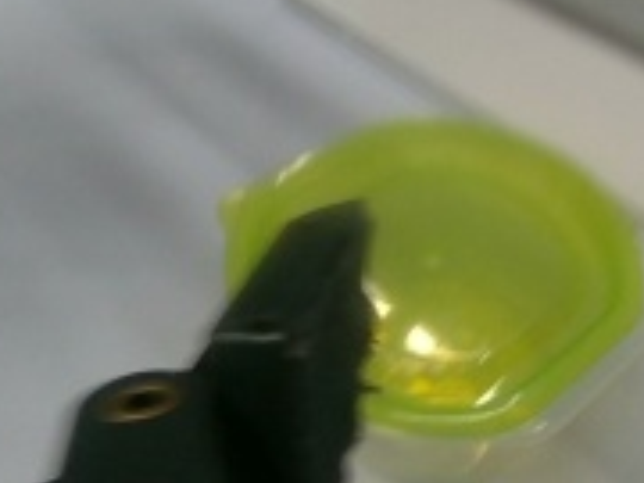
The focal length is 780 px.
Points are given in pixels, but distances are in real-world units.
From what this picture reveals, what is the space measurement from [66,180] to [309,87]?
107 mm

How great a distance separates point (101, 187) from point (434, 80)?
0.460 ft

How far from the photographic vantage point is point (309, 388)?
0.074m

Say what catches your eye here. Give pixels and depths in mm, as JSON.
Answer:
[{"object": "green lidded container", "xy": [488, 270], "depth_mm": 203}]

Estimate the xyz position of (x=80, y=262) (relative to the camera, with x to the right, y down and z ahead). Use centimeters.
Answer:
(-8.2, 0.7, 29.5)

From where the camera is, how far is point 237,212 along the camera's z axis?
0.688 ft

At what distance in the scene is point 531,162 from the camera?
0.214 m

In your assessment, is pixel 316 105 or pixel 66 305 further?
pixel 316 105

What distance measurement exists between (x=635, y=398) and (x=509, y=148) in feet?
0.290

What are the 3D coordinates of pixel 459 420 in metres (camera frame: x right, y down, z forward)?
(0.029, 0.038, 0.163)

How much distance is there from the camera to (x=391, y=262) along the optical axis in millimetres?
213

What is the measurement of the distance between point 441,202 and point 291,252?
0.135 metres

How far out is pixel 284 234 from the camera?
97 mm

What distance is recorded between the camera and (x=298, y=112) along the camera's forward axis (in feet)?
1.129

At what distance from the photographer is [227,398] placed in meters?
0.075

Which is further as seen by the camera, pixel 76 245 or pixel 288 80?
pixel 288 80

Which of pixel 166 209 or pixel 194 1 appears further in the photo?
pixel 194 1

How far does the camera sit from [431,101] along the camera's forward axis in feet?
1.108
